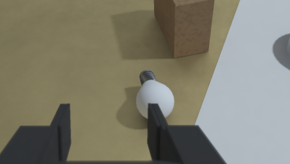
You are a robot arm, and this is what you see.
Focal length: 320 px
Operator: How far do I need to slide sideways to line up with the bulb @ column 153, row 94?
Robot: 1.4in right
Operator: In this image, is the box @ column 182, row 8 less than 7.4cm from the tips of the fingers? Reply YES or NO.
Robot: NO
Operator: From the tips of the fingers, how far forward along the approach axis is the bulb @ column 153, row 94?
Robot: approx. 3.1in
